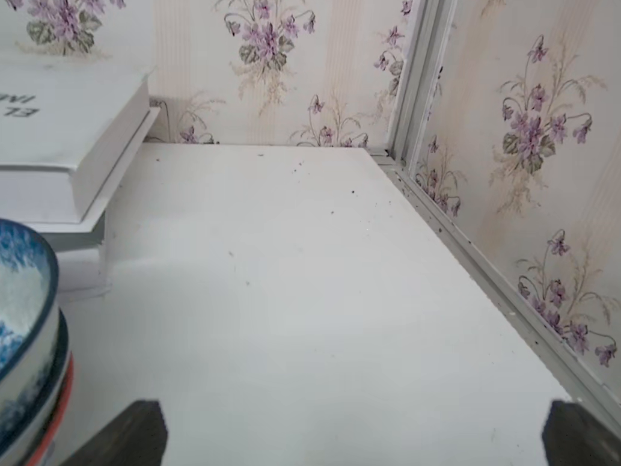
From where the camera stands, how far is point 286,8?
49.8 cm

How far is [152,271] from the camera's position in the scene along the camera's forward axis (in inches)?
12.20

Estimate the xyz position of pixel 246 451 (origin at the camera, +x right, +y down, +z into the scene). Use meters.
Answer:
(-0.030, 0.101, 0.217)

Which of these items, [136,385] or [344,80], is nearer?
[136,385]

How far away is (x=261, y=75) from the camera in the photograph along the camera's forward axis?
0.53m

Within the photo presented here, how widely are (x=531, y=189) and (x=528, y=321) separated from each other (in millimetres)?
137

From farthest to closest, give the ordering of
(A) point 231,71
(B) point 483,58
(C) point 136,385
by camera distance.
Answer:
(A) point 231,71 → (B) point 483,58 → (C) point 136,385

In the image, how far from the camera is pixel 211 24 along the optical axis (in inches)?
19.17

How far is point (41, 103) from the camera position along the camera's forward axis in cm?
30.8

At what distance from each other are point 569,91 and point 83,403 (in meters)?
0.44

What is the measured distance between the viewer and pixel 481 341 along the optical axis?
0.29 m

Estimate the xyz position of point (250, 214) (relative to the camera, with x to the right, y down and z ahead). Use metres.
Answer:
(-0.054, -0.018, 0.388)

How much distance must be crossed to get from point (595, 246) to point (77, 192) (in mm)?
414

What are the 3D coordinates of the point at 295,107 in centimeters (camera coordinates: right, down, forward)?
(-1.9, -16.8, 56.8)

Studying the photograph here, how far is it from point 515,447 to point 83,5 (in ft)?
1.80

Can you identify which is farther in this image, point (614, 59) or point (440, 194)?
point (440, 194)

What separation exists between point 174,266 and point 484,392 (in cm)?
23.3

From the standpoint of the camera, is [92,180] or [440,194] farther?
[440,194]

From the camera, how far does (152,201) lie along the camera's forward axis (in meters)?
0.38

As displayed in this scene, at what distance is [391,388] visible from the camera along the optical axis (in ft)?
0.83

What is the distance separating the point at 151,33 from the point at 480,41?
0.40 meters

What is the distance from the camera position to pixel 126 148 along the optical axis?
1.162 ft

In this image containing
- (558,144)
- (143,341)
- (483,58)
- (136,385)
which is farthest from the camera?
(483,58)
